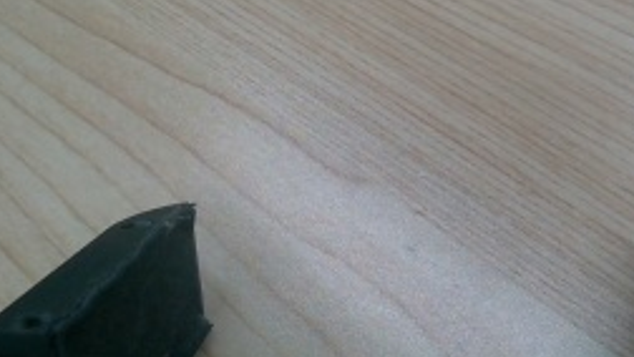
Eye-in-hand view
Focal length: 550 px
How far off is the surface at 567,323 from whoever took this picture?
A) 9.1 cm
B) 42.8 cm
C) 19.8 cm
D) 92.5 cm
A) 9.1 cm
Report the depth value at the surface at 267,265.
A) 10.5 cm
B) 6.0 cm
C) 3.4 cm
A) 10.5 cm
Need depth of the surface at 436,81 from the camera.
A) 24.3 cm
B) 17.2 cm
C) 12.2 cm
C) 12.2 cm
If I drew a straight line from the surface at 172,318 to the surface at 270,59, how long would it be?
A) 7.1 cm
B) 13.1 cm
A) 7.1 cm
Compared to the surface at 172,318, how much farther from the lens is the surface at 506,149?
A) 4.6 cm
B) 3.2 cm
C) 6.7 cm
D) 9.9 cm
B) 3.2 cm
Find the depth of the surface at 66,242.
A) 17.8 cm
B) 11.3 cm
B) 11.3 cm
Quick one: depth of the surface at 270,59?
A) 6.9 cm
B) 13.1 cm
B) 13.1 cm
